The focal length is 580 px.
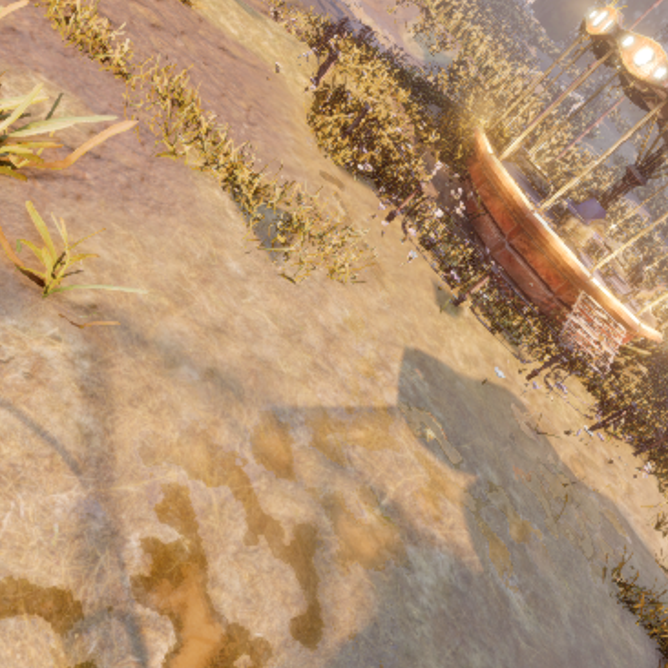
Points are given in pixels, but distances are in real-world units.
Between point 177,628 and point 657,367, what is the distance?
62.2ft

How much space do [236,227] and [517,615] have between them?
5.57m

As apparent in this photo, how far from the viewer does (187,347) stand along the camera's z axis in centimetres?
536

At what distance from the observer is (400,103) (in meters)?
16.0

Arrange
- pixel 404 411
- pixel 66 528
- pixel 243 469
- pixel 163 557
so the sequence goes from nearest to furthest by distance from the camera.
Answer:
pixel 66 528
pixel 163 557
pixel 243 469
pixel 404 411

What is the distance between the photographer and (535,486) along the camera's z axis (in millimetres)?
8551

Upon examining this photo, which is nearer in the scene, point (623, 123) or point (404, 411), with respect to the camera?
point (404, 411)

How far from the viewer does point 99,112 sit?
22.1 feet

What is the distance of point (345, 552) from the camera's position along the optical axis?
511 cm

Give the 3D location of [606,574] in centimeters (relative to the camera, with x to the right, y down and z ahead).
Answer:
(396, 351, 830)

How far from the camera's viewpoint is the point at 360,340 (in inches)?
304

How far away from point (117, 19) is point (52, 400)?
22.3 feet

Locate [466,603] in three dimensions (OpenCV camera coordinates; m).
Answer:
(1.35, 2.77, 5.78)

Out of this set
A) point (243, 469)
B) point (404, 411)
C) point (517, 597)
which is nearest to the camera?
point (243, 469)

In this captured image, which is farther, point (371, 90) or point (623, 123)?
point (623, 123)

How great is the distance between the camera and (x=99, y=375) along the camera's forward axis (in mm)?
4426

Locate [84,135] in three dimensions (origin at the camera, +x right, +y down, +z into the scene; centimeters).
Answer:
(-261, -203, 625)

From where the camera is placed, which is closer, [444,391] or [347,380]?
[347,380]

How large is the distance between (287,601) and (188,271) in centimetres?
343

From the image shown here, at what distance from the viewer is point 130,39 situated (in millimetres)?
8486

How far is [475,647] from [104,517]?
3.82m

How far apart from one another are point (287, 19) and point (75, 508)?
53.3ft

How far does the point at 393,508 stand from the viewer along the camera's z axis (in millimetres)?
5944
